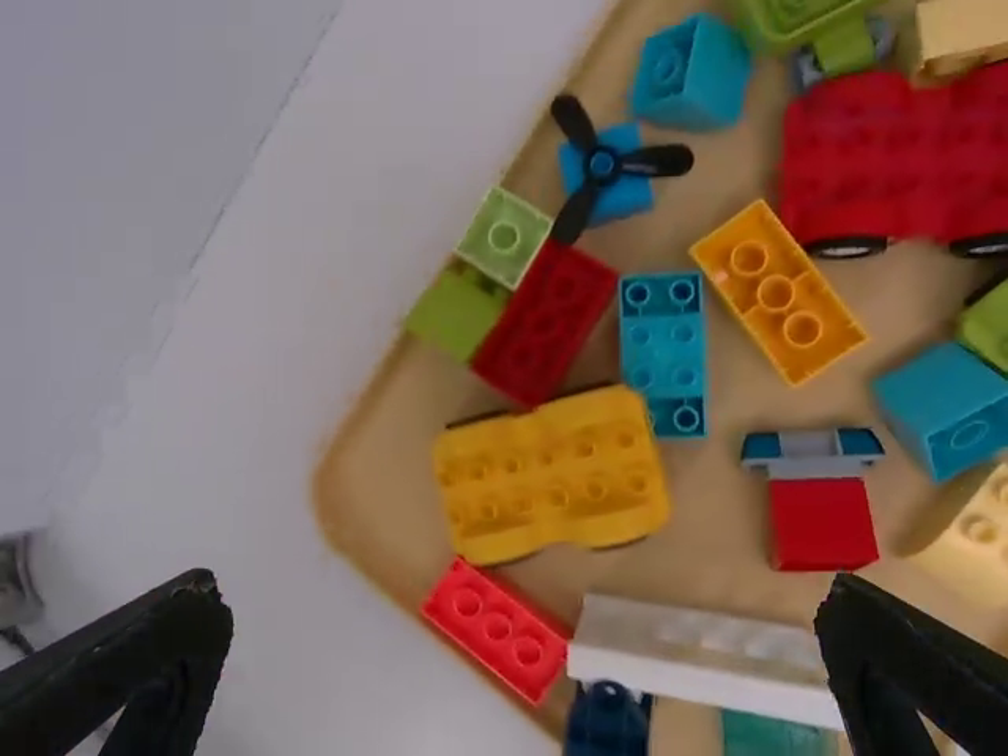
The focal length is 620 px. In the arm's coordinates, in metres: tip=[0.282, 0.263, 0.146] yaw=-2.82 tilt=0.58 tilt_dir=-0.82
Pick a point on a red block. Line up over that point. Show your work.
Red block: pixel (822, 528)
Spot straight below the gripper: (619, 499)
Gap right in the image ≈ 0.071 m
Gap up in the image ≈ -0.010 m
Image right, in the arm's axes = (cos(yaw), sin(yaw)) = (cos(-2.82), sin(-2.82)) = (-0.949, -0.316)
Image up, in the arm's axes = (-sin(yaw), cos(yaw)) = (0.316, -0.949)
Move = gap right × image right + gap up × image up = 0.071 × (-0.949, -0.316) + (-0.010) × (0.316, -0.949) = (-0.071, -0.013) m
Target = tip + move = (0.282, 0.263) + (-0.071, -0.013) = (0.211, 0.250) m
Distance to move = √((-0.071)² + (-0.013)²) = 0.072 m
Lined up already (within 0.02 m)? 0.072 ≥ 0.02, so no
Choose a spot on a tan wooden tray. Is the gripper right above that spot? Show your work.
Tan wooden tray: pixel (355, 474)
Spot straight below the gripper: (619, 499)
Gap right in the image ≈ -0.128 m
Gap up in the image ≈ 0.004 m
Image right, in the arm's axes = (cos(yaw), sin(yaw)) = (cos(-2.82), sin(-2.82)) = (-0.949, -0.316)
Image up, in the arm's axes = (-sin(yaw), cos(yaw)) = (0.316, -0.949)
Move = gap right × image right + gap up × image up = -0.128 × (-0.949, -0.316) + 0.004 × (0.316, -0.949) = (0.123, 0.037) m
Target = tip + move = (0.282, 0.263) + (0.123, 0.037) = (0.405, 0.300) m
Distance to move = √(0.123² + 0.037²) = 0.128 m
Lined up (within 0.02 m)? 0.128 ≥ 0.02, so no
